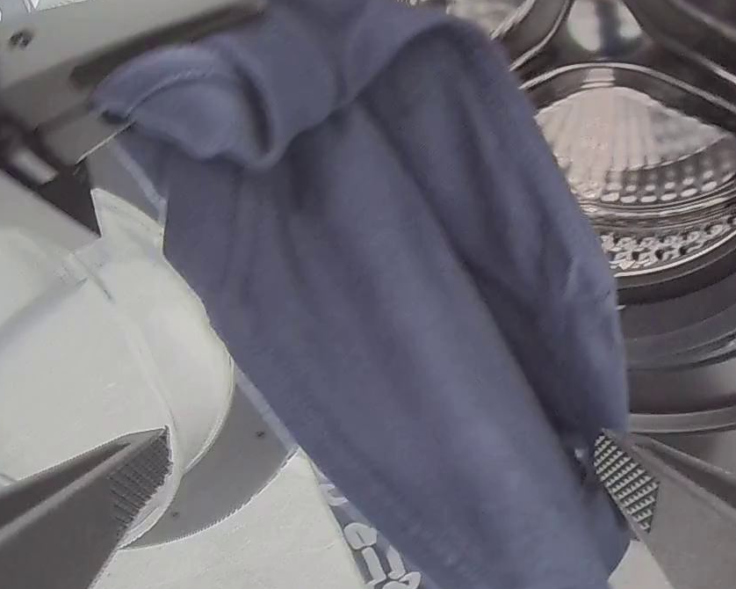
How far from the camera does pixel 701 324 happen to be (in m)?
0.226

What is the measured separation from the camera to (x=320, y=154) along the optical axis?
0.388 ft

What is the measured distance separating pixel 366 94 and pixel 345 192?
29 millimetres

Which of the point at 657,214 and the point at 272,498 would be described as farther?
the point at 272,498

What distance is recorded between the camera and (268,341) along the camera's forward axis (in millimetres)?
122

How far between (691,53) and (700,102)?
5.5 centimetres

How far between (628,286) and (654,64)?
24.0 cm

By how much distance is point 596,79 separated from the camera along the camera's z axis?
41.2 cm

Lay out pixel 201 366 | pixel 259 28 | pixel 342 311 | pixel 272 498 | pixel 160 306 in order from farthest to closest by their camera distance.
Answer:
pixel 272 498 → pixel 201 366 → pixel 160 306 → pixel 342 311 → pixel 259 28

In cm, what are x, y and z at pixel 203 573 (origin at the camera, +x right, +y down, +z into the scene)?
(-25.6, 45.3, 66.7)

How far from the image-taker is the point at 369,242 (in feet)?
0.397

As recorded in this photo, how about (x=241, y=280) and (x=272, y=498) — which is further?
(x=272, y=498)

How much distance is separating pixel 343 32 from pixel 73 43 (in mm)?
69

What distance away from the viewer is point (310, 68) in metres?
0.104

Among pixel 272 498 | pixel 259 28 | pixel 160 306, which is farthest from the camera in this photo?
pixel 272 498

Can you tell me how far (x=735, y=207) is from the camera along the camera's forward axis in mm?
406

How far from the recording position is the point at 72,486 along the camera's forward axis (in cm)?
7.3

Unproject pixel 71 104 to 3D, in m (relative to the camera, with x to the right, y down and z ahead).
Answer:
(-0.075, -0.045, 0.095)

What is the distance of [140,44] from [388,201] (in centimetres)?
7.5

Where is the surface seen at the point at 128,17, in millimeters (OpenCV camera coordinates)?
(-58, -64, 88)

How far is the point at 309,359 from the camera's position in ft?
0.410

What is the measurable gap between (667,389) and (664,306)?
0.179 ft

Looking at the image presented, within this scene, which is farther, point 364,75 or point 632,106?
point 632,106
